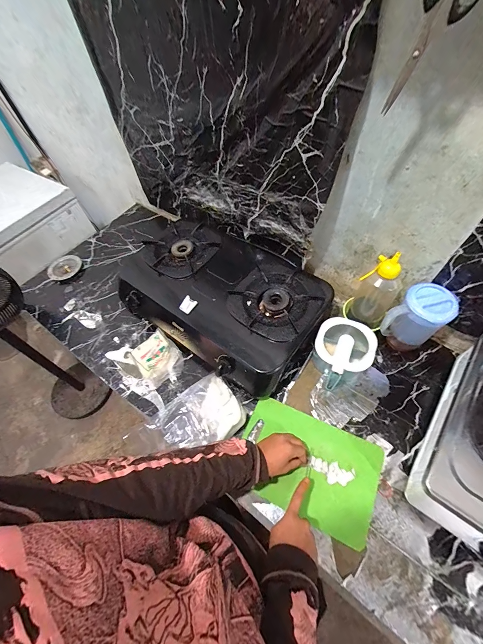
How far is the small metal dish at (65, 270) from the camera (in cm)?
107.4
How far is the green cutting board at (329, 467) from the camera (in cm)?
62.4
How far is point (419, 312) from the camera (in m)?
0.643
